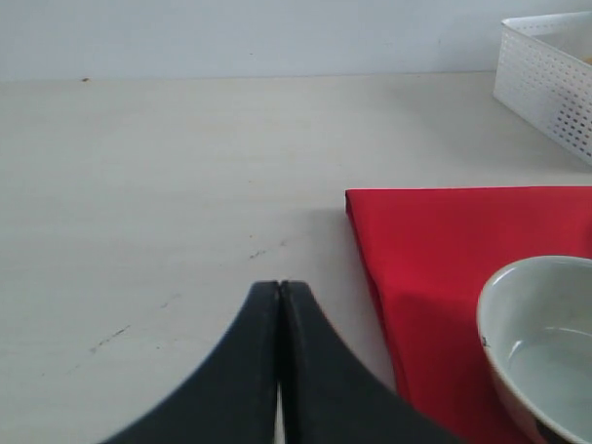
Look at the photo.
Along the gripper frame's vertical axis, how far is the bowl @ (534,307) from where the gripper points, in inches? 3.7 in down
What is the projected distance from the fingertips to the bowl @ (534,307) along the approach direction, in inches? 5.6 in
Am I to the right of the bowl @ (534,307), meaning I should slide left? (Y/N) N
